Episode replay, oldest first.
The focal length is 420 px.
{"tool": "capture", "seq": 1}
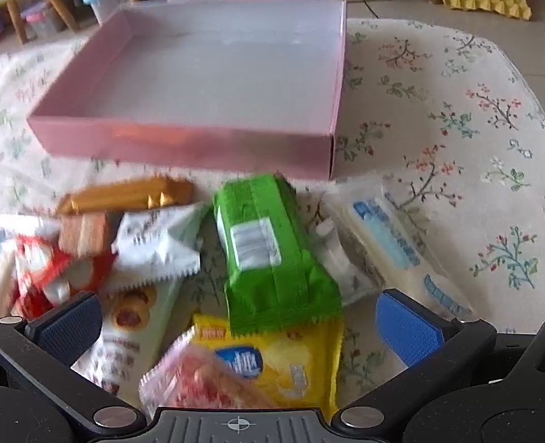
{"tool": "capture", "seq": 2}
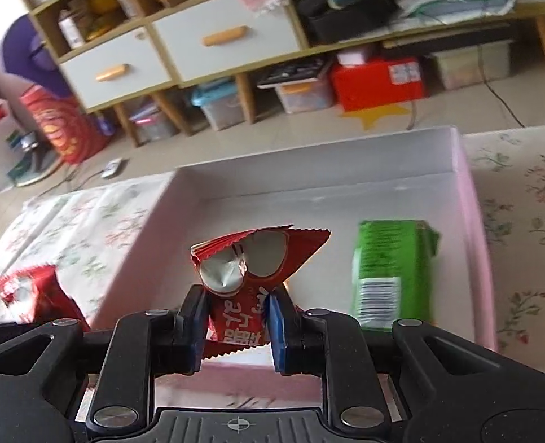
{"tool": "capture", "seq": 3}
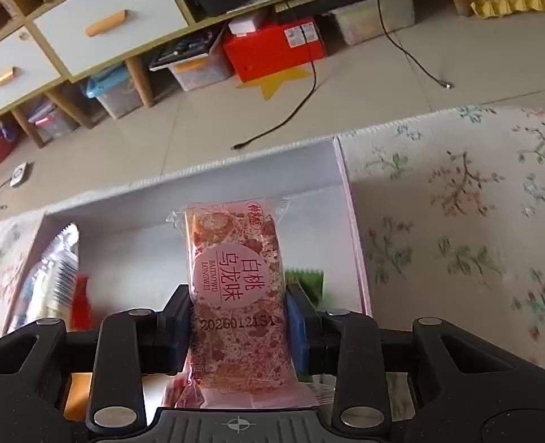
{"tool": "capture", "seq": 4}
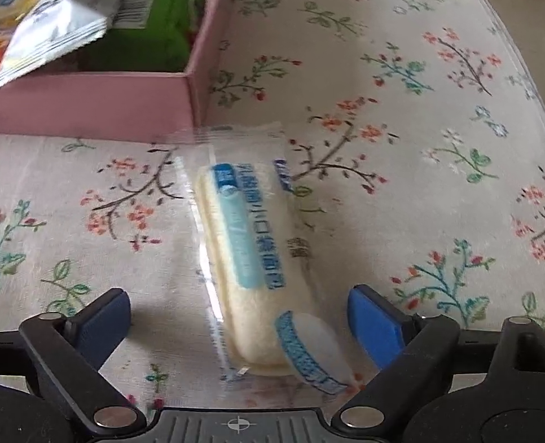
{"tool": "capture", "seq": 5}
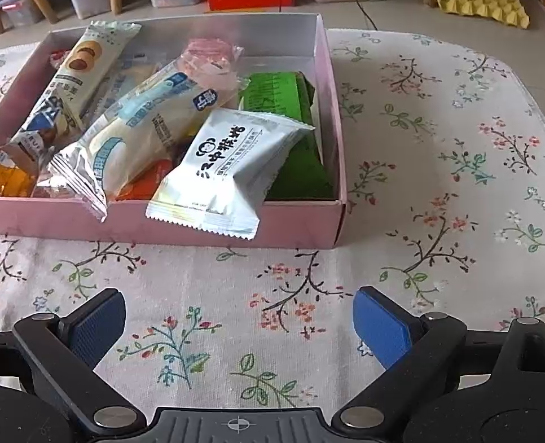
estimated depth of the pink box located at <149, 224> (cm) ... 23
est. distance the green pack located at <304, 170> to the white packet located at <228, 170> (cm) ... 5
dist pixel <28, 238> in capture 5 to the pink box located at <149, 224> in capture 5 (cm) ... 10
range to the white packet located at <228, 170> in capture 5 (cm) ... 20
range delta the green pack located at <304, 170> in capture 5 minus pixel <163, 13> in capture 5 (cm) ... -78
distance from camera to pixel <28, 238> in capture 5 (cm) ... 25
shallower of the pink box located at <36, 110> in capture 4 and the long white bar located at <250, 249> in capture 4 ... long white bar
